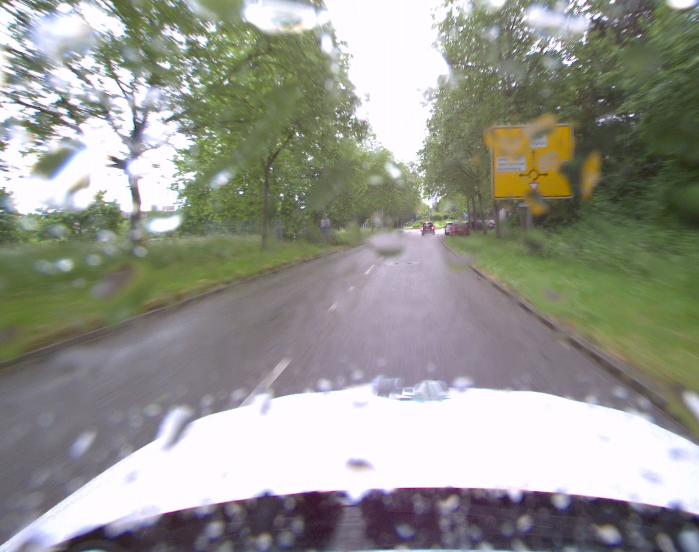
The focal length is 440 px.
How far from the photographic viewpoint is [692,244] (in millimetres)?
8705

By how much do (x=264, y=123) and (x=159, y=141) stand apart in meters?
8.94

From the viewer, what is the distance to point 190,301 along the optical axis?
33.7 ft

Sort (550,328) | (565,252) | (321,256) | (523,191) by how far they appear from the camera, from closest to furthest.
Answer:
(550,328)
(565,252)
(523,191)
(321,256)

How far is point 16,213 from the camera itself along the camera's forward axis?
5106 cm

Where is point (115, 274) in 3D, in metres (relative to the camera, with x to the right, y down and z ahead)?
(-6.12, -0.12, 12.76)

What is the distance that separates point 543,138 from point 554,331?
1035cm

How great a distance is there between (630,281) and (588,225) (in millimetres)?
6573

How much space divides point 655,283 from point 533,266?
3.55m

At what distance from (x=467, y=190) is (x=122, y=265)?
11.0 m

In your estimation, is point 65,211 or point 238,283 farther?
point 65,211

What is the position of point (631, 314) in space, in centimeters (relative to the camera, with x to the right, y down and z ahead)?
(380, 52, 550)

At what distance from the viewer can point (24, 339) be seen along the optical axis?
6.48 meters

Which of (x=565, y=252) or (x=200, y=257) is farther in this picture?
(x=200, y=257)

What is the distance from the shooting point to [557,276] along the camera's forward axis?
8.23m

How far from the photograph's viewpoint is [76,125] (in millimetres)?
18556

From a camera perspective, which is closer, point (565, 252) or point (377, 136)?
point (565, 252)

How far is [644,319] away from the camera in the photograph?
517 cm

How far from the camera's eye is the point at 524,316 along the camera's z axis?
6864 millimetres

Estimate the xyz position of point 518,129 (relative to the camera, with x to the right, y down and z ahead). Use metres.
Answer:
(5.86, -4.97, 13.96)

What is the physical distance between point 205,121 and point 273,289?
6.34 metres

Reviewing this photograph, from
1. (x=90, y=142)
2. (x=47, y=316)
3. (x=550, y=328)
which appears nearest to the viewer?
(x=550, y=328)

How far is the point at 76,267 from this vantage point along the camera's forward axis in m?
11.8
